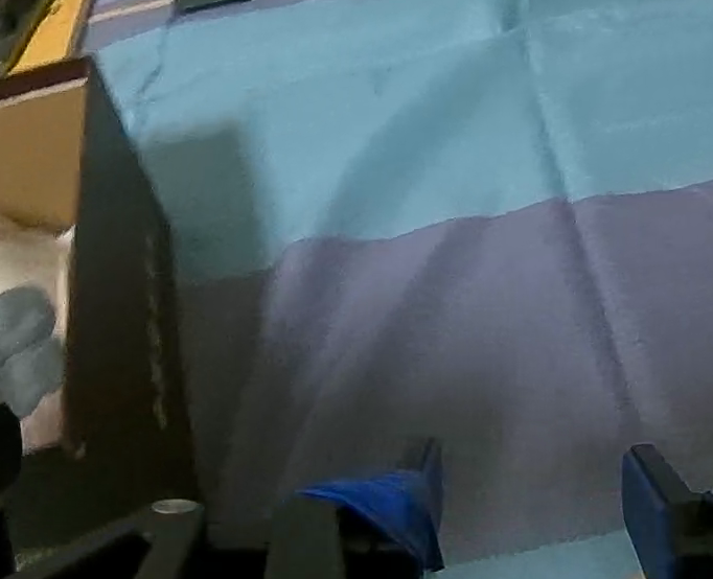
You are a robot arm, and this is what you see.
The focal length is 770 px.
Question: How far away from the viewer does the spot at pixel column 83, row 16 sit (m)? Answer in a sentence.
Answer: From the viewpoint of this photo, the spot at pixel column 83, row 16 is 0.571 m away.

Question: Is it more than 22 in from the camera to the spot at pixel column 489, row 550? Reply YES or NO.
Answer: NO

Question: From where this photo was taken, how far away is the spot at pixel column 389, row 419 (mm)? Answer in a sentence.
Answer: The spot at pixel column 389, row 419 sits 310 mm from the camera.

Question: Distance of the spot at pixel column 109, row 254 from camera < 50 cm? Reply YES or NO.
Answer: YES

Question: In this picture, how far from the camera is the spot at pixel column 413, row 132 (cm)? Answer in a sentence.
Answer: The spot at pixel column 413, row 132 appears at a camera distance of 40.5 cm.

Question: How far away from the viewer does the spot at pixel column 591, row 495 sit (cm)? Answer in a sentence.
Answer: Seen from the camera, the spot at pixel column 591, row 495 lies at a depth of 27.4 cm.

